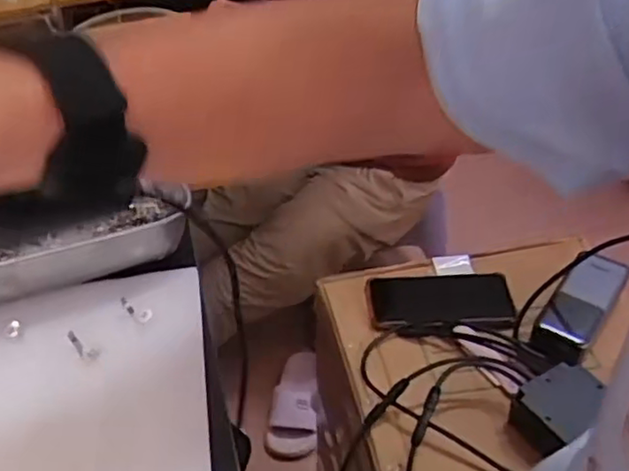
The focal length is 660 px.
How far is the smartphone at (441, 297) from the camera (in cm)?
75.1
